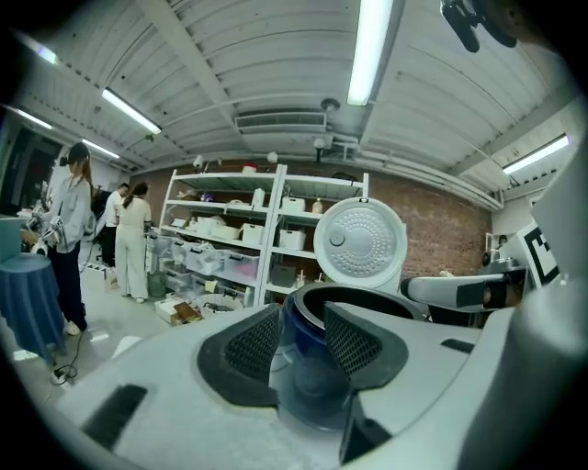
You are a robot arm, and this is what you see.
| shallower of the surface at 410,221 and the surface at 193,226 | surface at 193,226 |
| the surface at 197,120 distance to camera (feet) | 5 |
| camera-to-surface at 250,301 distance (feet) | 5 |
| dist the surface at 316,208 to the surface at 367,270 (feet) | 4 |
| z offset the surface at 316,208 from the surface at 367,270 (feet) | 4 |
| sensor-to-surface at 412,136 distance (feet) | 5 |
